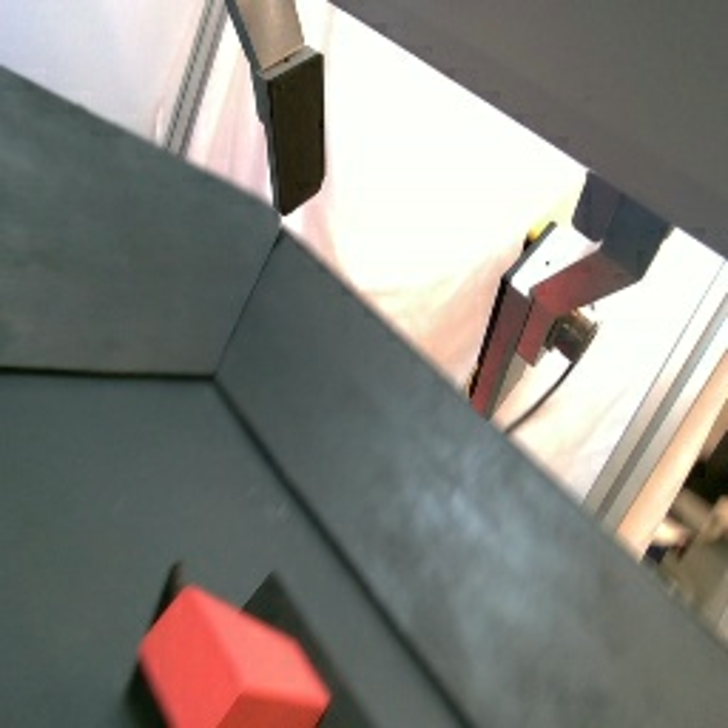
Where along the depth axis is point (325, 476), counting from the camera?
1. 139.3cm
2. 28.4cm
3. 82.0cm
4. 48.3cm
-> 4
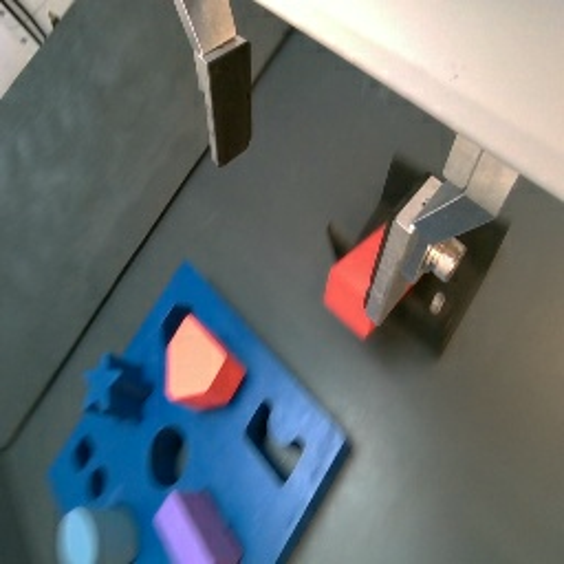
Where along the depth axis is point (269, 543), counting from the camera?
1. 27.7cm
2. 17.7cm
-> 1
